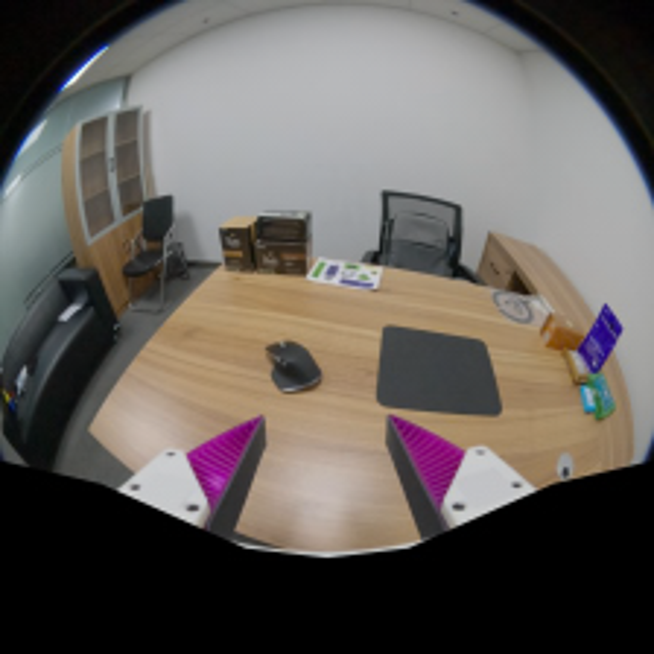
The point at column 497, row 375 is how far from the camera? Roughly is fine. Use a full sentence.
The point at column 497, row 375 is at a depth of 45 centimeters.
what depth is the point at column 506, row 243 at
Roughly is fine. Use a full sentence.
The point at column 506, row 243 is at a depth of 111 centimeters.
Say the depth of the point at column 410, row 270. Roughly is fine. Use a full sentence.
As far as I can tell, the point at column 410, row 270 is 105 centimeters from the camera.
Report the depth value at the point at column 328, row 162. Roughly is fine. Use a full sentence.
The range from the camera to the point at column 328, row 162 is 151 centimeters.
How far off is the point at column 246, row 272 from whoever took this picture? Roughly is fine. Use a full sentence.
The photo places the point at column 246, row 272 at a depth of 72 centimeters.
